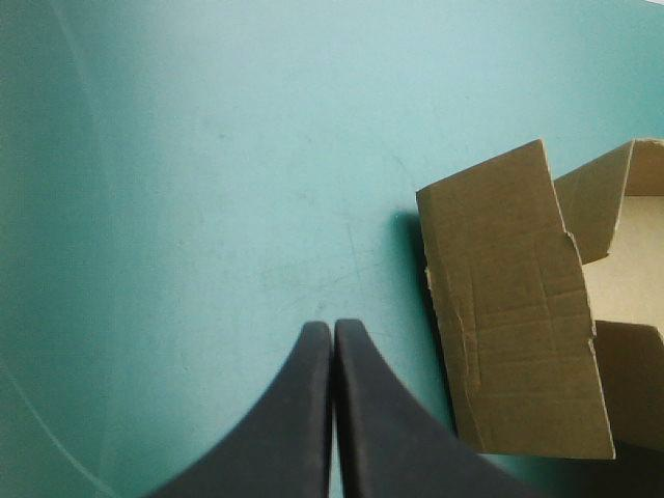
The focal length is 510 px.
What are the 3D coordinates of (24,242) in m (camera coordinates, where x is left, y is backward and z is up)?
(0.179, -0.306, -0.011)

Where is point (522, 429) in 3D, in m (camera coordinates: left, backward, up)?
(-0.112, -0.299, -0.119)

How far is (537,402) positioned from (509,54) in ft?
1.185

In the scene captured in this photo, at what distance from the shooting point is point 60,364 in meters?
0.286

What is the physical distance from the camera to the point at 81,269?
0.309 m

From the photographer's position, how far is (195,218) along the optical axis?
345 millimetres

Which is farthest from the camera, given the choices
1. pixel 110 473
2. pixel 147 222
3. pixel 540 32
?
pixel 540 32

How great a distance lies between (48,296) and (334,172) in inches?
8.24

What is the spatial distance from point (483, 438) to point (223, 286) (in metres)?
0.188

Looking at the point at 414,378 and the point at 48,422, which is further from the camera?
the point at 414,378

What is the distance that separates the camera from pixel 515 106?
49.2 centimetres

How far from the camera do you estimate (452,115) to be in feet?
1.514

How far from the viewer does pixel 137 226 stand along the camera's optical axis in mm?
331

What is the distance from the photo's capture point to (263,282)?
0.342 meters

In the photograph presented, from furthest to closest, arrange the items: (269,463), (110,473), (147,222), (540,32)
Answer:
(540,32) → (147,222) → (110,473) → (269,463)

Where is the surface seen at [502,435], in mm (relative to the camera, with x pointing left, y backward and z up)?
(-104, -308, -126)

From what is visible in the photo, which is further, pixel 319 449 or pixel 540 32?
pixel 540 32

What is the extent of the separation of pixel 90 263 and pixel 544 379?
0.273 meters

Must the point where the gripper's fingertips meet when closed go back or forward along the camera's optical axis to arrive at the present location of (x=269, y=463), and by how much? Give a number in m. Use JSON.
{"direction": "back", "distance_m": 0.055}

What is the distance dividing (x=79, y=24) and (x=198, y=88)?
95mm

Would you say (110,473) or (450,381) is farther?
(450,381)

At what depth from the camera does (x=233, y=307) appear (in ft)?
1.078

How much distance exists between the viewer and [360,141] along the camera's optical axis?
0.416 metres

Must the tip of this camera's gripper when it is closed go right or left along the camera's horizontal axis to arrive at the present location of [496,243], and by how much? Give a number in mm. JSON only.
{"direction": "right", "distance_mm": 102}

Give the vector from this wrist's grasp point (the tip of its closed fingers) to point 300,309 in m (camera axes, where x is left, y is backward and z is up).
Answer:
(0.020, -0.222, -0.026)

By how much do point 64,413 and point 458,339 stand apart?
0.234 metres

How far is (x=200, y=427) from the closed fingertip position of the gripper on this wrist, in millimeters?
208
